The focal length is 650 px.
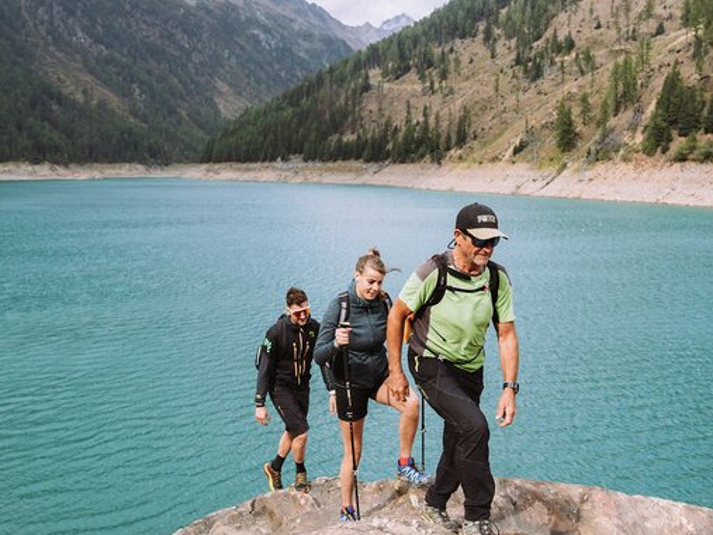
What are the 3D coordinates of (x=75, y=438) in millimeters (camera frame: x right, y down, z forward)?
(-6059, 3648, 14073)

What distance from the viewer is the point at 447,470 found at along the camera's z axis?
6226 mm

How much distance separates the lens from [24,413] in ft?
50.5

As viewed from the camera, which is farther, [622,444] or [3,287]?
[3,287]

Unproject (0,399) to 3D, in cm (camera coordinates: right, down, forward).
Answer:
(-890, 325, 1630)

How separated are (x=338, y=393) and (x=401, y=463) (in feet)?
3.65

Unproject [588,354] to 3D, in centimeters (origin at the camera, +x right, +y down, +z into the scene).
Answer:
(712, 262, 2006)

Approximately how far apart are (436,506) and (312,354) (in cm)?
298

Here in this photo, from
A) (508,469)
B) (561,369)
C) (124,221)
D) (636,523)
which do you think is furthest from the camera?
(124,221)

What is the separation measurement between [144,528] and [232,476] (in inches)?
82.5

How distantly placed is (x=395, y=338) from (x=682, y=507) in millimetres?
3710

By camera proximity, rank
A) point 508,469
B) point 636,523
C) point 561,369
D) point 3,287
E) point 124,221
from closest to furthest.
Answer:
1. point 636,523
2. point 508,469
3. point 561,369
4. point 3,287
5. point 124,221

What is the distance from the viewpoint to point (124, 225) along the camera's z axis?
58.6 m

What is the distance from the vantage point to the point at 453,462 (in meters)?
6.08

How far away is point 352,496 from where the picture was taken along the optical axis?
7.14m

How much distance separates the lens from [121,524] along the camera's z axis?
10.9m

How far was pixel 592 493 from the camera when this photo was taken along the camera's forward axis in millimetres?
7303

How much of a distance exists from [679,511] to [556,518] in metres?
1.26

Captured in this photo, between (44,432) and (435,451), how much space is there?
27.9ft

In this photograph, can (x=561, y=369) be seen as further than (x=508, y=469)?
Yes

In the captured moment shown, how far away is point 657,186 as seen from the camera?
3024 inches

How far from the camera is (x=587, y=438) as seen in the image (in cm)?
1418

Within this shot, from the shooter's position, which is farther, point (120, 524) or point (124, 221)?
point (124, 221)
